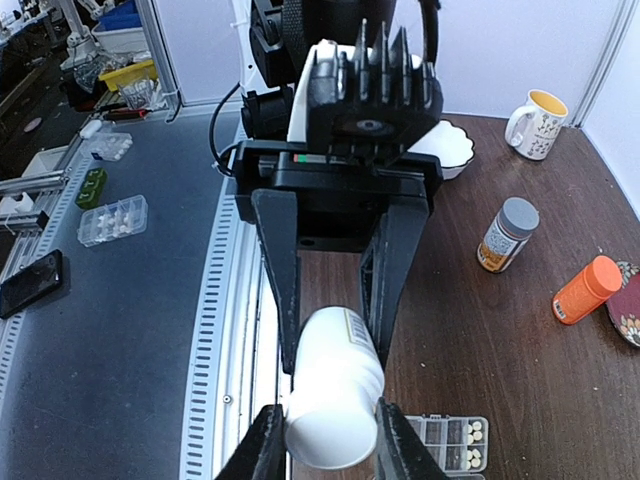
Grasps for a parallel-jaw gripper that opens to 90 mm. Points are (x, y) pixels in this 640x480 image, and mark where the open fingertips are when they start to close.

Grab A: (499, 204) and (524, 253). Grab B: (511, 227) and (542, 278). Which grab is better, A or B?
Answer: A

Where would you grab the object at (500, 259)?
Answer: [[490, 211], [534, 244]]

